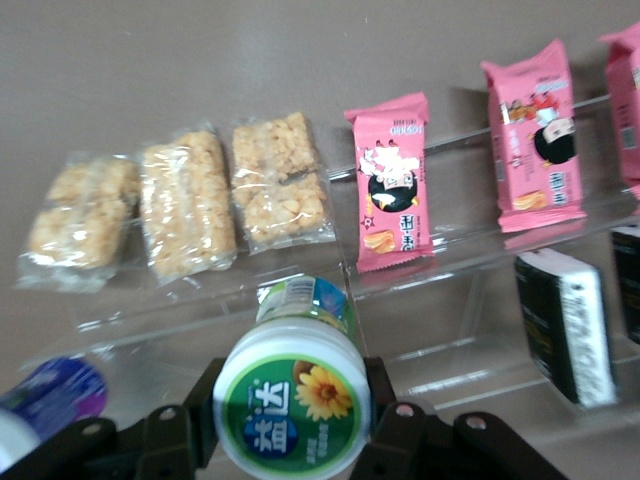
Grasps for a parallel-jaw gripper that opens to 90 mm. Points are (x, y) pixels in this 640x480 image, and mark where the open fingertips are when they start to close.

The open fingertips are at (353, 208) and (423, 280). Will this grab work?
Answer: No

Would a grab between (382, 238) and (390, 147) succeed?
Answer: No

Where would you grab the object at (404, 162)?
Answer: [[341, 197], [431, 189]]

